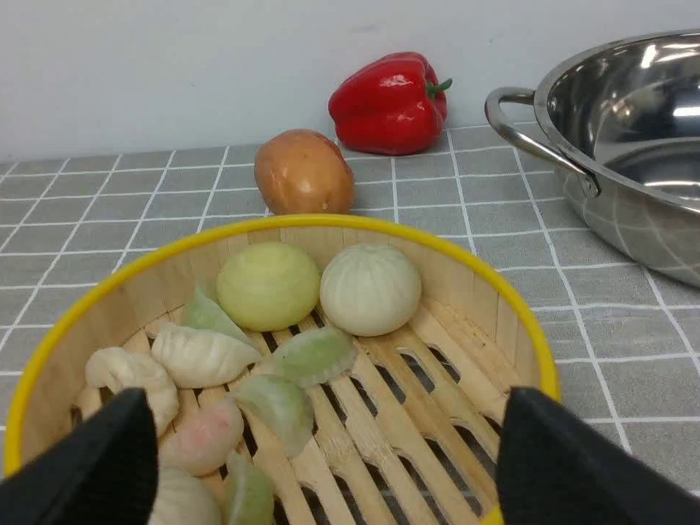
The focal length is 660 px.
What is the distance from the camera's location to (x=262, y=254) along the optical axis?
34.9 centimetres

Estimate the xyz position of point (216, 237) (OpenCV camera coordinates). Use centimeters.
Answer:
(-7.4, -1.4, 36.5)

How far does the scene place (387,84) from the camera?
48.4 centimetres

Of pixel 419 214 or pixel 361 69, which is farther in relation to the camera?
pixel 361 69

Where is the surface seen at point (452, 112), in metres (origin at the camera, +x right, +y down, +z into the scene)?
(0.085, -0.124, 0.554)

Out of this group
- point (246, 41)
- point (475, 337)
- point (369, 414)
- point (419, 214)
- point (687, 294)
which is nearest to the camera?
point (369, 414)

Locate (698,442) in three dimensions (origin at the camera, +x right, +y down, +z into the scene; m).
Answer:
(0.153, 0.079, 0.299)

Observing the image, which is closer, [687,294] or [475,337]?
[475,337]

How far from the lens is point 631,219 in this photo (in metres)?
0.360

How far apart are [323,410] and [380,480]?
1.58 inches

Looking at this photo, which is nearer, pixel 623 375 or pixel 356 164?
pixel 623 375

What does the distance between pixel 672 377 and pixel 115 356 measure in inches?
10.59

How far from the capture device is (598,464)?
9.0 centimetres

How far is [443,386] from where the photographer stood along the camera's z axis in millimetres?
304

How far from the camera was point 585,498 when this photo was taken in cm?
8.8

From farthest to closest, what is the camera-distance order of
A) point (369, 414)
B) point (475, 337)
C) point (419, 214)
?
point (419, 214) > point (475, 337) > point (369, 414)

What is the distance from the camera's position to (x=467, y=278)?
336 millimetres

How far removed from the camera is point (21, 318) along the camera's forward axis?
395mm

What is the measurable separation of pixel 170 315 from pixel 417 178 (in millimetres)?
223

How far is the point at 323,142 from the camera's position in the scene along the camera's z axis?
1.418 ft

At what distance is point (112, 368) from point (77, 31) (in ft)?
1.046

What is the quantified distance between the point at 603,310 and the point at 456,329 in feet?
0.297

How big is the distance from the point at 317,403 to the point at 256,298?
0.222 ft
